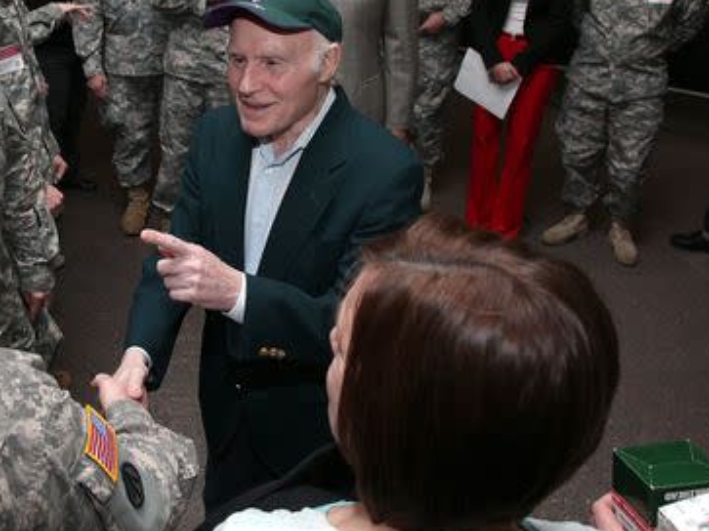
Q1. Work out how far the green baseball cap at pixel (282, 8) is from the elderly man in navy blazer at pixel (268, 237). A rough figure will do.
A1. 41 centimeters

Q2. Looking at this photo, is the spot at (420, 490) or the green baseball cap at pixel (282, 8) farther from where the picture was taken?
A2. The green baseball cap at pixel (282, 8)

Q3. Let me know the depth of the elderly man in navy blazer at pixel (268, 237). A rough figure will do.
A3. 189 centimeters

